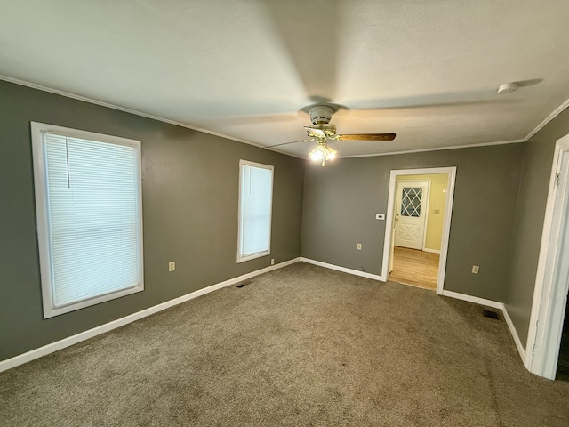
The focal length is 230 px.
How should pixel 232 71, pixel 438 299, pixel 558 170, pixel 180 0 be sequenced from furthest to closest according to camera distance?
pixel 438 299
pixel 558 170
pixel 232 71
pixel 180 0

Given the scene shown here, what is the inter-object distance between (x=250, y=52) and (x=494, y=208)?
3.83 metres

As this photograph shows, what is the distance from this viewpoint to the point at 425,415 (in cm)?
157

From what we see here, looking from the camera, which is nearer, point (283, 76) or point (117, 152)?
point (283, 76)

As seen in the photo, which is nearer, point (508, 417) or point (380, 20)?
point (380, 20)

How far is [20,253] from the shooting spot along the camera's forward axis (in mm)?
1882

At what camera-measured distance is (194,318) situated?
2.71 meters

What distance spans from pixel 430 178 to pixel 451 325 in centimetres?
467

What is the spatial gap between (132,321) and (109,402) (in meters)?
1.12

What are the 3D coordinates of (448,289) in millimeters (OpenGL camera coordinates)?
(2594, -1202, -3594)

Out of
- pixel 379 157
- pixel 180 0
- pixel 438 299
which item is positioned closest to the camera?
pixel 180 0

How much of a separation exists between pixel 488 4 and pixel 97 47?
1976 mm

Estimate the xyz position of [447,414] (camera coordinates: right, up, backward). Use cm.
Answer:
(114, -140, -159)

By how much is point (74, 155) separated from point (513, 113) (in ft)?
13.3

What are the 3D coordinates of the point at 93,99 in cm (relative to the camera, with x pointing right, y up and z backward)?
(-180, 108, -215)

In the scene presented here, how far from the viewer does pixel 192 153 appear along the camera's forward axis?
3.03 metres

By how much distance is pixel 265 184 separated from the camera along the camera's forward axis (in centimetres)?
413

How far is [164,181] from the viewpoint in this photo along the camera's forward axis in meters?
2.78

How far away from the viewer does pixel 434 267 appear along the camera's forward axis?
508 centimetres

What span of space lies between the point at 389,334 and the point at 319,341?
827 millimetres

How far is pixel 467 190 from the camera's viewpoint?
342 centimetres

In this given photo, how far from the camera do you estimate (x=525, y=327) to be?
7.19ft
